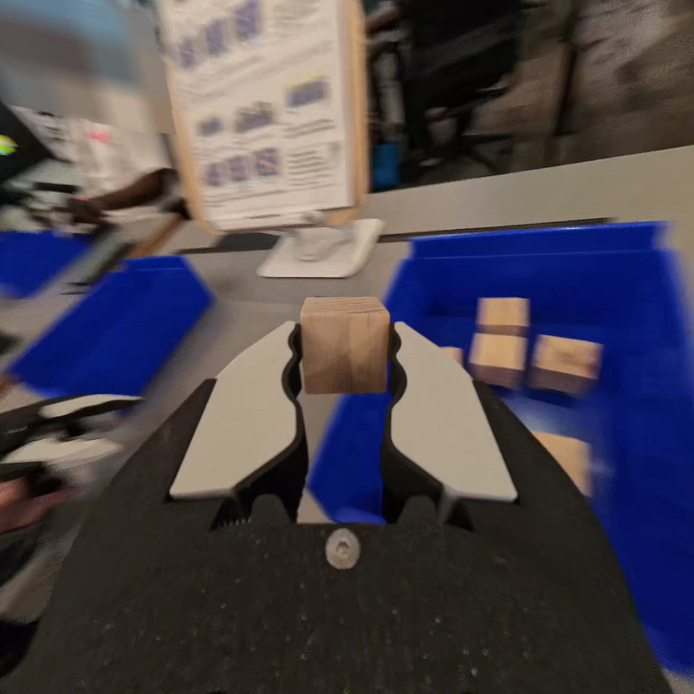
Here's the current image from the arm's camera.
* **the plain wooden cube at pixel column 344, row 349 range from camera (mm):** 128
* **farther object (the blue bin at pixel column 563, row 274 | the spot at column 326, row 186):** spot at column 326, row 186
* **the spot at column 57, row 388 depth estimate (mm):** 537
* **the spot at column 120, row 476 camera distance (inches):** 2.5
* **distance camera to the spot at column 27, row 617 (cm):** 41.1
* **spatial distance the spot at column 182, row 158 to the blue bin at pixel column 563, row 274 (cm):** 57.5
